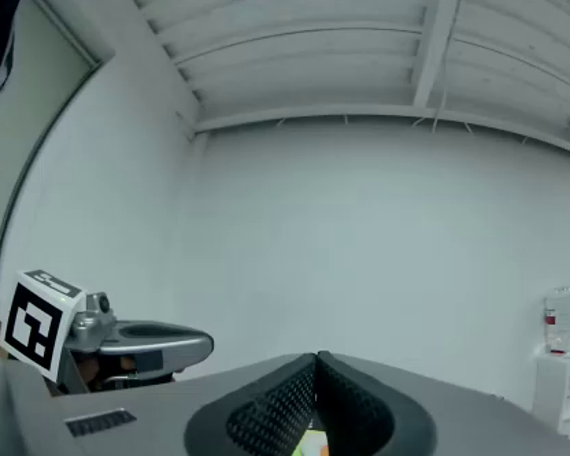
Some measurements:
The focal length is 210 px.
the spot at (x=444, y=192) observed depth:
1.24 meters.
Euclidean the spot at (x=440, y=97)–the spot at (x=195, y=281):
2.44 meters.
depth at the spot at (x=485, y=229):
1.07 meters.
